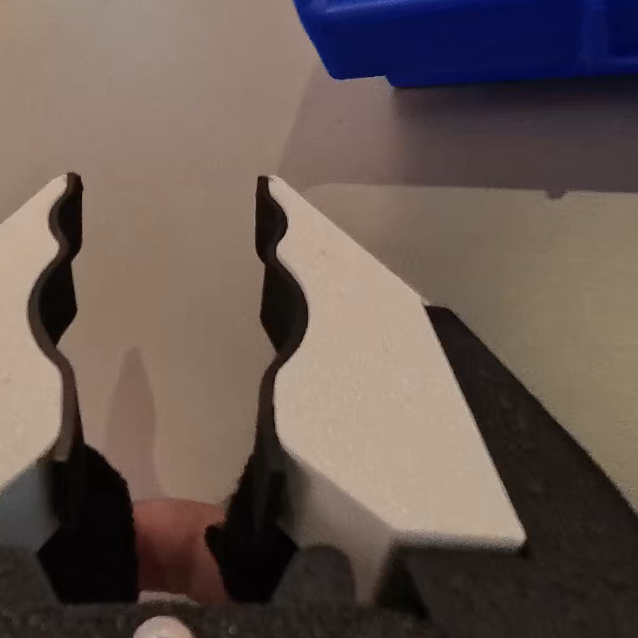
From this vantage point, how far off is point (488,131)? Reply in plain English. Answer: In camera coordinates, point (488,131) has a depth of 183 mm.
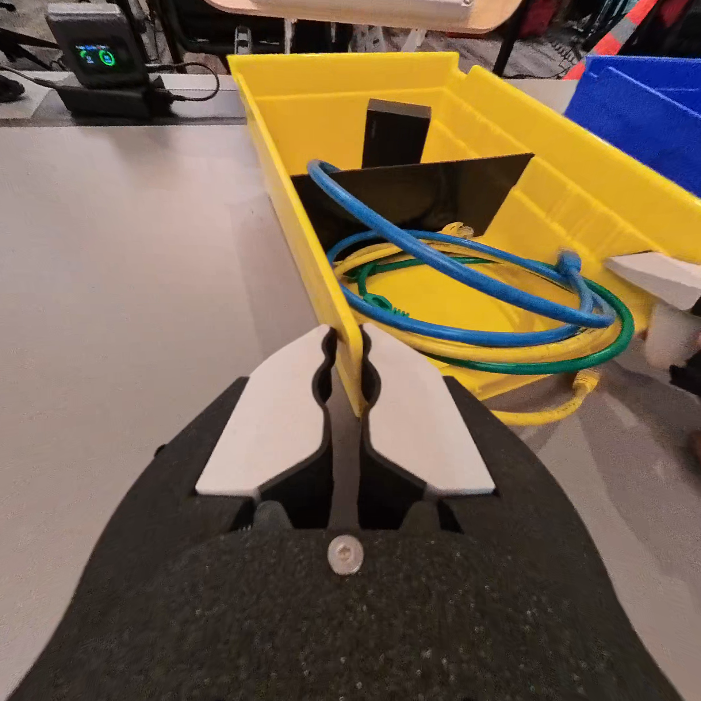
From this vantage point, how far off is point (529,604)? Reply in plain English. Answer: In camera coordinates, point (529,604) has a depth of 43 mm.
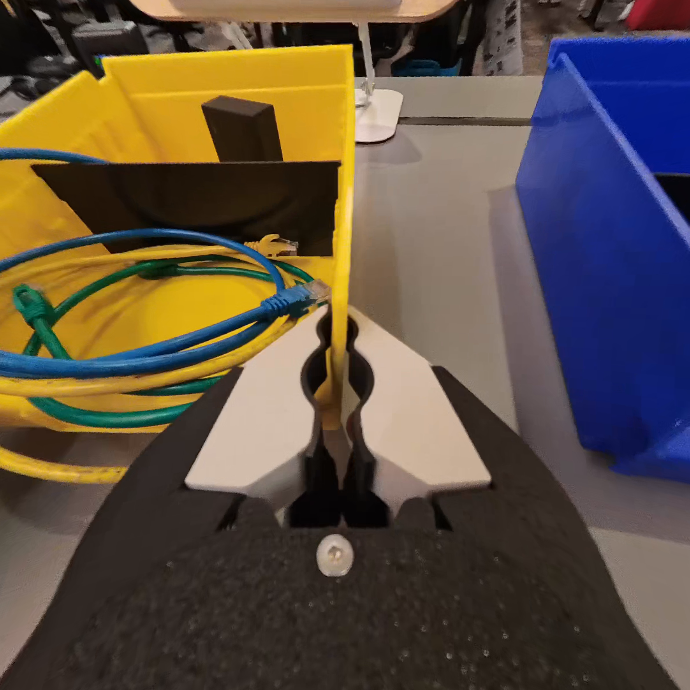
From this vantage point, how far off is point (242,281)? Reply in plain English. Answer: In camera coordinates, point (242,281) has a depth of 238 mm.
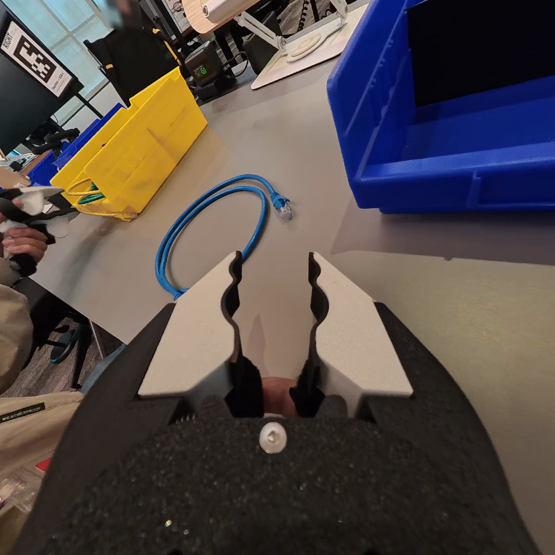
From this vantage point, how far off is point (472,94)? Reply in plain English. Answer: In camera coordinates, point (472,94) has a depth of 203 mm.
